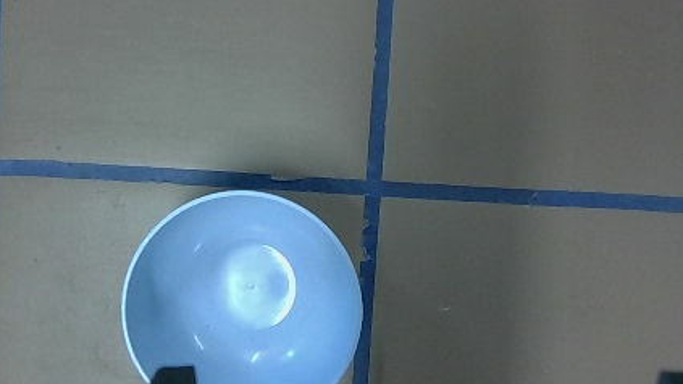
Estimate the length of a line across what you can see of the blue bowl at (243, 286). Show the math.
True size ≈ 13.5 cm
Opposite edges: (147, 238), (340, 376)
Size in the image = √((340 − 147)² + (376 − 238)²) = 237 px
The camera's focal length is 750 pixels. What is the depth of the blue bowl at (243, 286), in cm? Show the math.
Distance = focal length × true size / size in the image = 750 × 13.5 / 237 = 42.7 cm
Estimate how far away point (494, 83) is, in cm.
46.5
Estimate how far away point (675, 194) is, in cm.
46.8
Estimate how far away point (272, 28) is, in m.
0.47
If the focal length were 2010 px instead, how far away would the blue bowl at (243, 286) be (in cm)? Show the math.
Distance = focal length × true size / size in the image = 2010 × 13.5 / 237 = 114.5 cm
